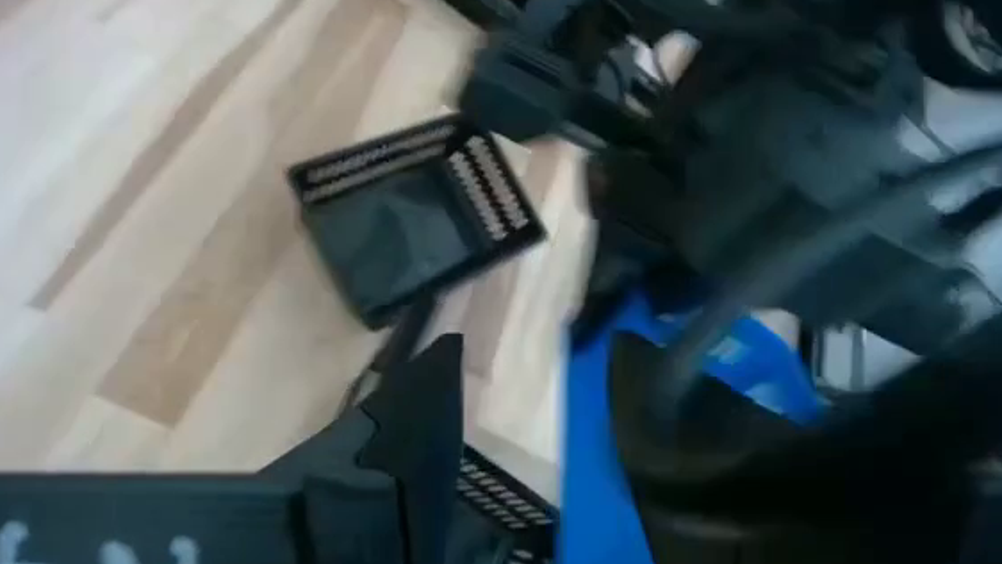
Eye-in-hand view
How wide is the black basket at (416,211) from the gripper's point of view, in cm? 15.1
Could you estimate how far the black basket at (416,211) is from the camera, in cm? 43.7
